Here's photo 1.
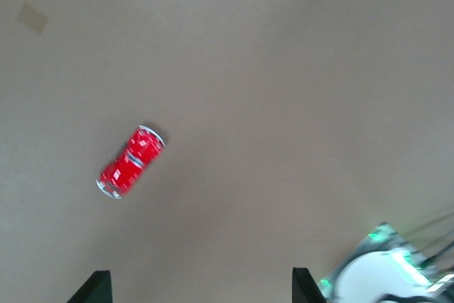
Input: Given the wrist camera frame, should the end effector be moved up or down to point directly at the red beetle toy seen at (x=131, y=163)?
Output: up
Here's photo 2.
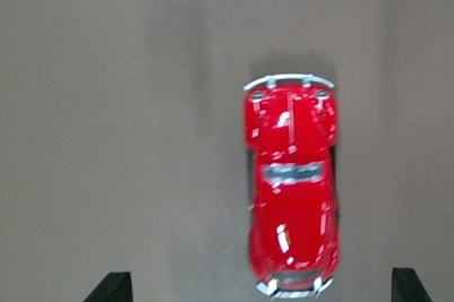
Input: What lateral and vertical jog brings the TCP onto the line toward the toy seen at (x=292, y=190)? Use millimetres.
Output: right by 10, then up by 24
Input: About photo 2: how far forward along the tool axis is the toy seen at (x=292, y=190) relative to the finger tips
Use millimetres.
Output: 39
